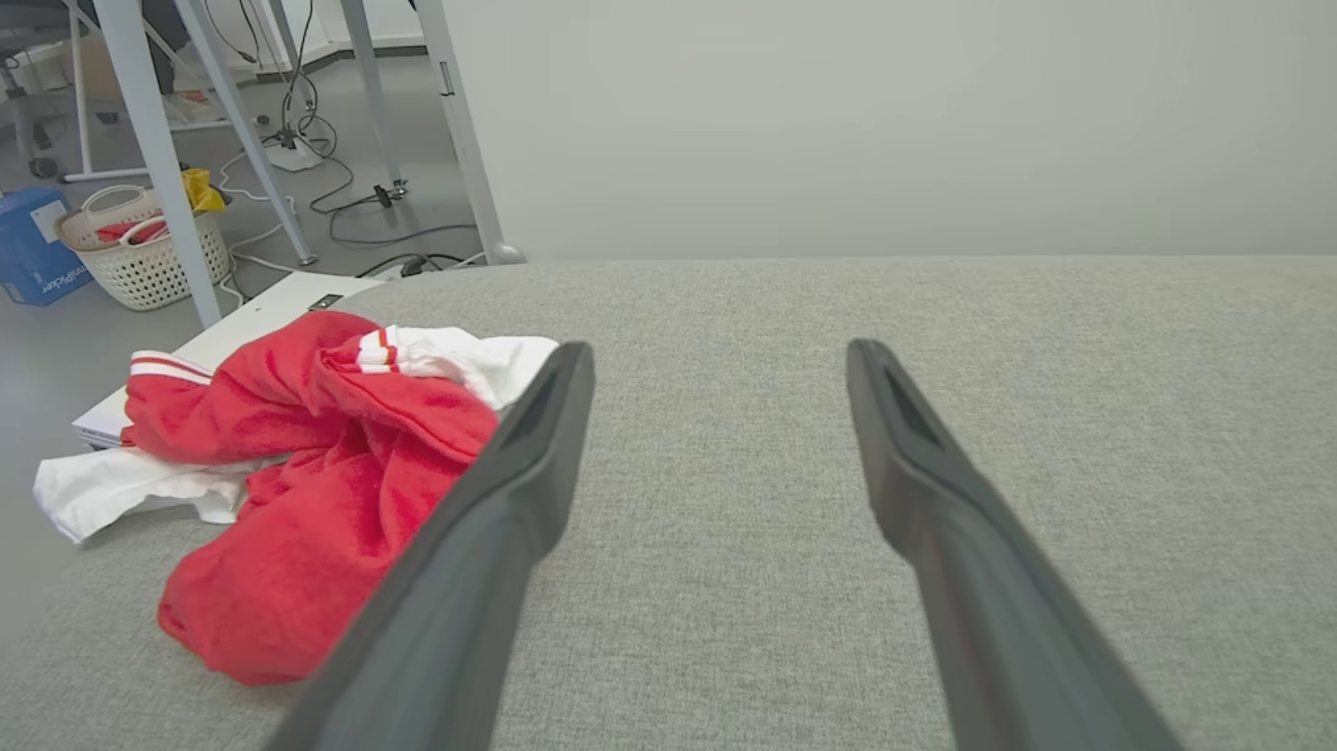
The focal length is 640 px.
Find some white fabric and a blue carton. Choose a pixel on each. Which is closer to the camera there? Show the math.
White fabric: at (515, 355), depth ≈ 35.1 cm
Blue carton: at (41, 272), depth ≈ 122.9 cm
Depths: 35.1 < 122.9
Answer: white fabric
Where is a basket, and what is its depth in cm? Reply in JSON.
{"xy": [135, 269], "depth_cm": 115.1}
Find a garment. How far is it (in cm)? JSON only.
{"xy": [381, 434], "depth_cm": 24.2}
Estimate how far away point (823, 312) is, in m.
0.392
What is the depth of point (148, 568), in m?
0.282
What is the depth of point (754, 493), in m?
0.280
